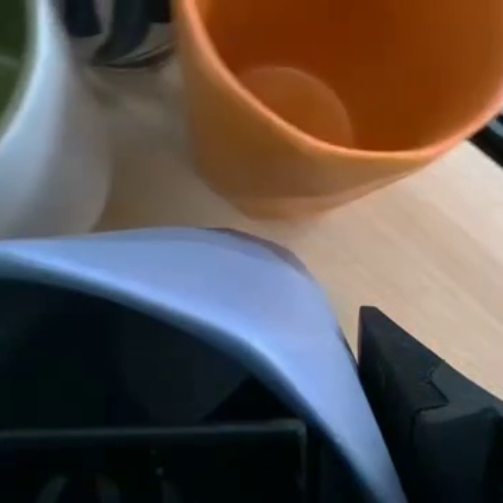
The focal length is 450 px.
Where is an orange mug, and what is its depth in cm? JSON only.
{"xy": [341, 88], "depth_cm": 19.1}
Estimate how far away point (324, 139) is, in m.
0.193
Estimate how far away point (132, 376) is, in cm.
12.5
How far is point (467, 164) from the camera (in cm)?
22.1
